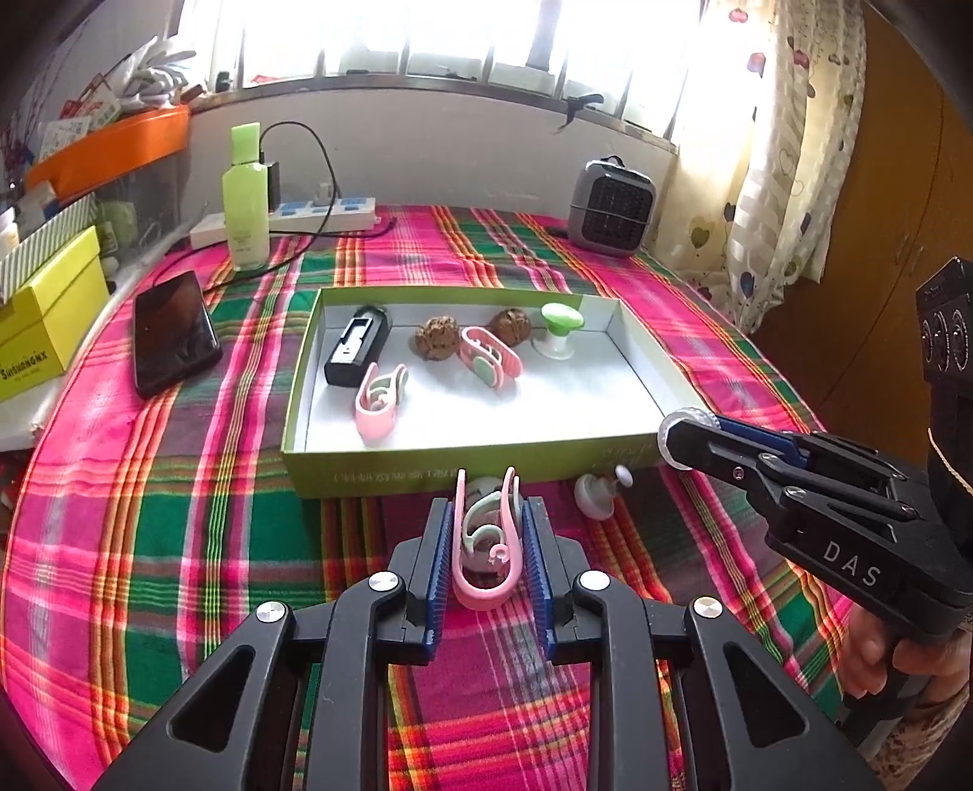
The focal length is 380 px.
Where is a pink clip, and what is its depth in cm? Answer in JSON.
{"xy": [484, 353], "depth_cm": 23.6}
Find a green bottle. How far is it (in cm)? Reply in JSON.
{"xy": [244, 182], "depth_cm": 24.9}
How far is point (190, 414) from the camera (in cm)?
18.2
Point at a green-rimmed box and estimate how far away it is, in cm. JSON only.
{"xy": [585, 413], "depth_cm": 24.1}
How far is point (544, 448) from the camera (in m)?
0.17
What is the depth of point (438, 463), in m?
0.16
